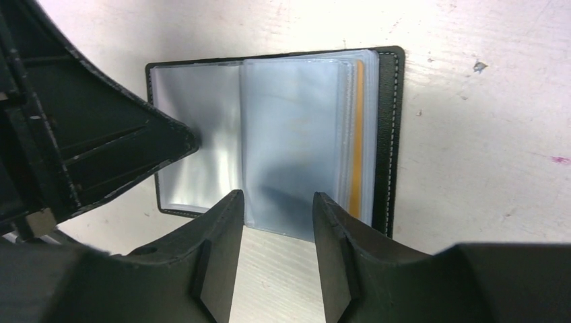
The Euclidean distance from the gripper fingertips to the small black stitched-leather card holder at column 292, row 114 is 4 cm.
